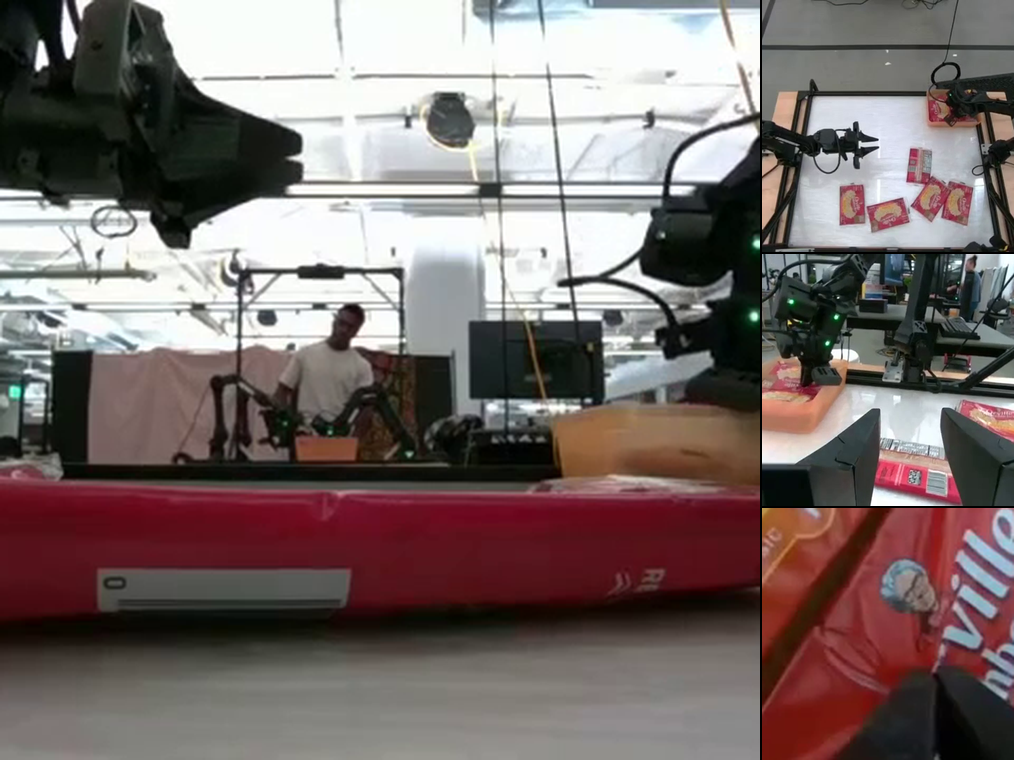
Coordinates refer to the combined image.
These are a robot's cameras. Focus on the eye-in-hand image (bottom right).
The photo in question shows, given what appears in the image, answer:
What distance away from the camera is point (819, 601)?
0.349 ft

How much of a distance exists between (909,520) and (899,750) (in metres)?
0.05

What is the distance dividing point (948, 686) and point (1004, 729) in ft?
0.06

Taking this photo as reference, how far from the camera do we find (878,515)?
0.11 metres

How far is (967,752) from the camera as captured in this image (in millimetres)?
80

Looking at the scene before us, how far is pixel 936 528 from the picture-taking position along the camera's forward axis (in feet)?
0.35

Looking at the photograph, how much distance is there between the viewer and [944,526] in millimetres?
108

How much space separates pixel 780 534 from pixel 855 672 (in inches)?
1.23

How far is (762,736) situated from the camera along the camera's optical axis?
0.10 metres

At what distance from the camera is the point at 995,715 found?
0.268ft

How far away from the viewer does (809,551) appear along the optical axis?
4.03 inches

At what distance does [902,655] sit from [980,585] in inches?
0.86

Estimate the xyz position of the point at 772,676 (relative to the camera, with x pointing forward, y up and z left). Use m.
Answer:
(0.107, -0.008, 0.024)

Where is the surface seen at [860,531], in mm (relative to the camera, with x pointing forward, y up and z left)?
(105, 21, 6)

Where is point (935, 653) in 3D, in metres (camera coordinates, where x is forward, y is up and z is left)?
(0.109, -0.004, -0.010)

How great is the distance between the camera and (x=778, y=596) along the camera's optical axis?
10.2cm

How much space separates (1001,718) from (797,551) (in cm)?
5.0
